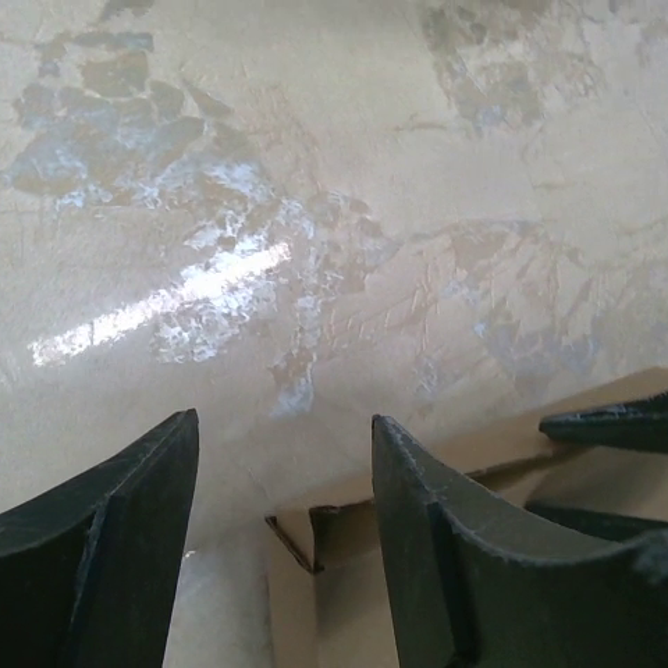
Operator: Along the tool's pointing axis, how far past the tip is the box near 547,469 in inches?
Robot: 0.3 inches
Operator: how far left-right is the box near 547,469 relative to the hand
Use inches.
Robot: right by 3.4 inches
